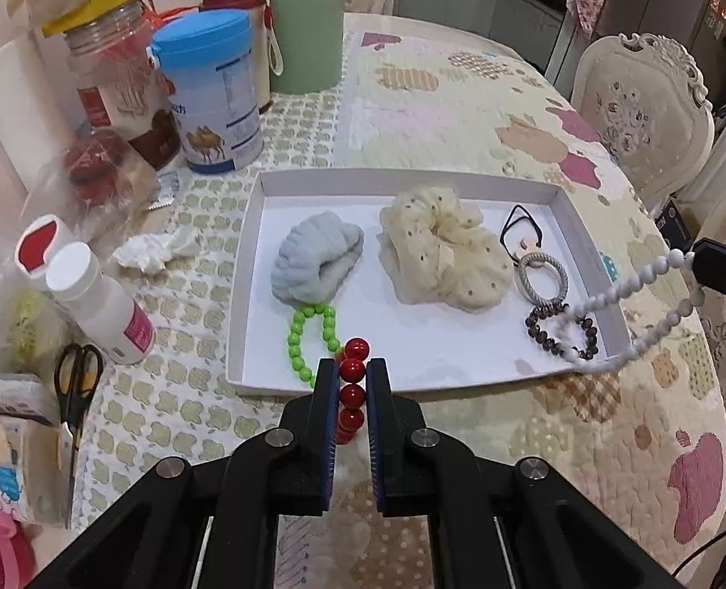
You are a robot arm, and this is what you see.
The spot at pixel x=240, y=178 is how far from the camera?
360 mm
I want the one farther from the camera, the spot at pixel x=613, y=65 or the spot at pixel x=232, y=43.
the spot at pixel x=613, y=65
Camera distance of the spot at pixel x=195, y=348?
260 mm
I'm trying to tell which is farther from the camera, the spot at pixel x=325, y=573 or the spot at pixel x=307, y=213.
the spot at pixel x=307, y=213
